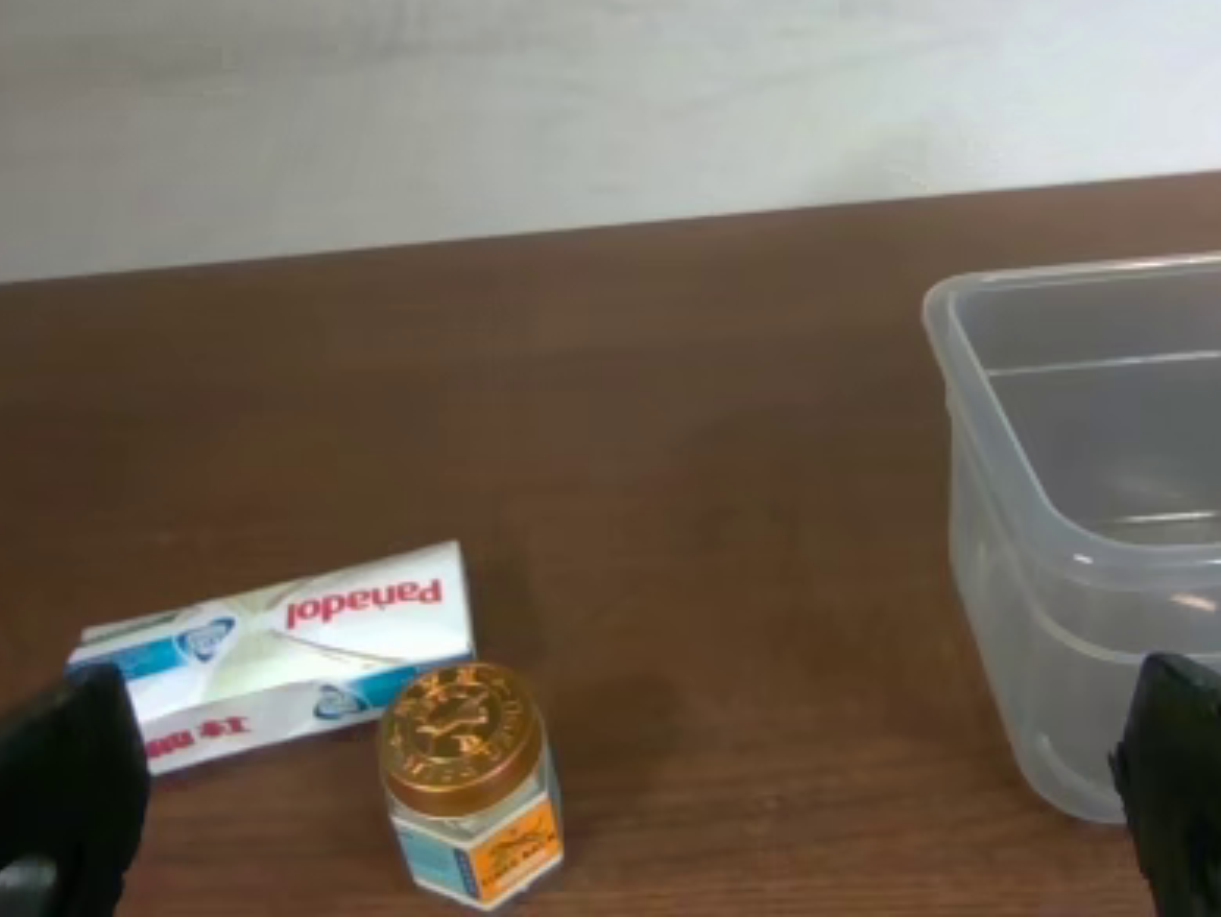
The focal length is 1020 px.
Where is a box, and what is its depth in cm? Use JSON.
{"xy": [273, 665], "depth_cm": 29.7}
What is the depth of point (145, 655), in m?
0.300
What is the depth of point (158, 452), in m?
0.461
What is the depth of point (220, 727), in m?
0.294
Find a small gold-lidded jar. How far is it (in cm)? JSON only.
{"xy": [468, 774], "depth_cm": 23.4}
